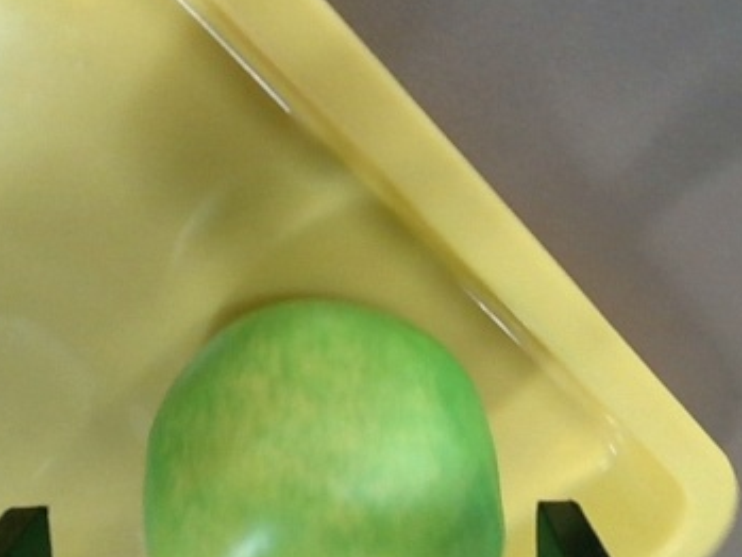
Please say distance from gripper finger tip until the apple. Report lengths in cm.
1.1 cm
